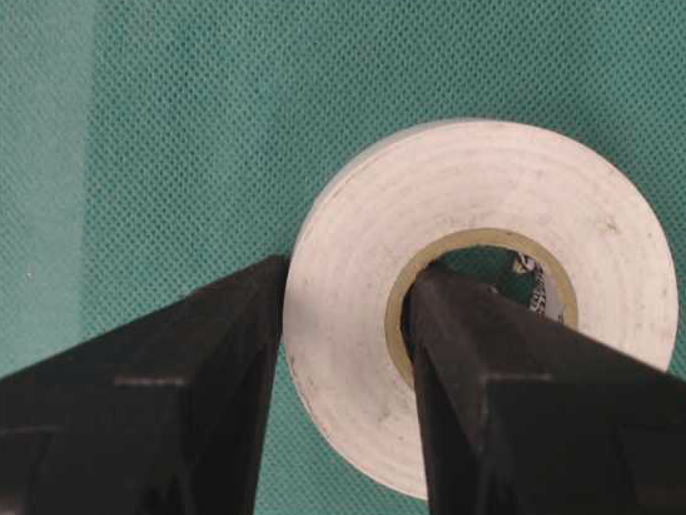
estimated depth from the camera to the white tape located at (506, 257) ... 16 cm.
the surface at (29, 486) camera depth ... 8 cm.
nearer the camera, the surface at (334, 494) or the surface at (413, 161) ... The surface at (413, 161).
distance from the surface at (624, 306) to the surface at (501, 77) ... 5 cm.
